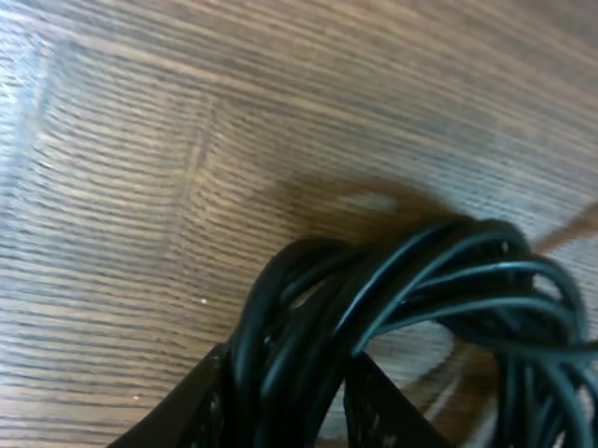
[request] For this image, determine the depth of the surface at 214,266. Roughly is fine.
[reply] ~11 cm
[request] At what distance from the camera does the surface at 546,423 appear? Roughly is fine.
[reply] ~13 cm
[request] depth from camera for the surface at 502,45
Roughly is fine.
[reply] ~12 cm
